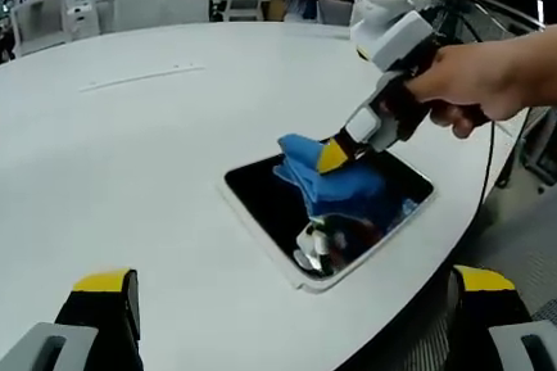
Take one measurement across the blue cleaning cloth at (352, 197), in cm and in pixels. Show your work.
Physical size ≈ 14.8 cm
Edge pixels: (282, 164), (395, 218)
Size in the image = √((395 - 282)² + (218 - 164)²) = 125 px
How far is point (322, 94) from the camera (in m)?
0.547
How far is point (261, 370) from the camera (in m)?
0.152
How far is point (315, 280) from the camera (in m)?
0.214
